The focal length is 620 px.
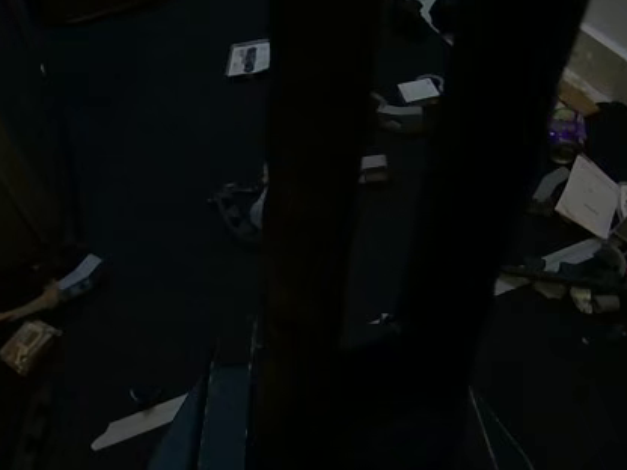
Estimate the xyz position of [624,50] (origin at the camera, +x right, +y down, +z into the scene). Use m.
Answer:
(0.613, -0.364, 1.243)

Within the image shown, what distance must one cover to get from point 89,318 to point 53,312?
75 mm

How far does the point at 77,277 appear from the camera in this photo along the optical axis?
3.501 feet

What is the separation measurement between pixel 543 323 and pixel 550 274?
0.085 metres

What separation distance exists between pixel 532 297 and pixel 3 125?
0.889 metres

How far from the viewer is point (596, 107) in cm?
129.2

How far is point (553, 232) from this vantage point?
108.9 centimetres

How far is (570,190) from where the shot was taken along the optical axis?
1089 mm

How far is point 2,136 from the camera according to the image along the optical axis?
3.071ft

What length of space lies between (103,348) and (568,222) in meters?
0.842

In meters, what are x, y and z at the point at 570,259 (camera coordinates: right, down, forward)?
(0.432, 0.043, 1.044)

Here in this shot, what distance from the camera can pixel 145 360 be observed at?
0.984 m

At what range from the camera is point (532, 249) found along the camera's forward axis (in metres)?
1.069

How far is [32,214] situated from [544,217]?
0.915 m

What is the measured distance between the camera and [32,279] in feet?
3.618

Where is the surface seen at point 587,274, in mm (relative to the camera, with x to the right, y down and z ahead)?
(445, 66, 1008)

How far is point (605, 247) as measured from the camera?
3.398ft
